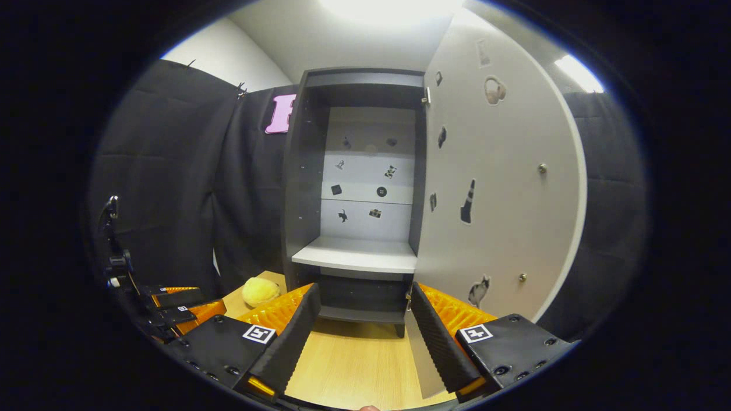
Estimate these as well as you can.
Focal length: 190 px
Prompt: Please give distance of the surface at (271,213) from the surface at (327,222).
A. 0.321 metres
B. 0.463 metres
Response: A.

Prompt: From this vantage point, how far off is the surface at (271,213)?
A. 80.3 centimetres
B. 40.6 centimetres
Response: A.

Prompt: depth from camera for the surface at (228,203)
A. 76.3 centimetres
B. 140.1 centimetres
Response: A.

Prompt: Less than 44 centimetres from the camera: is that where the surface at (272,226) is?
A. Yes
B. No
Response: B.

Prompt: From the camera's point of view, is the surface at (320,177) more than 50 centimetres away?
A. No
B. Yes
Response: B.

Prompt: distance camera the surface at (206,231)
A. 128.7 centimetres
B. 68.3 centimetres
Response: B.

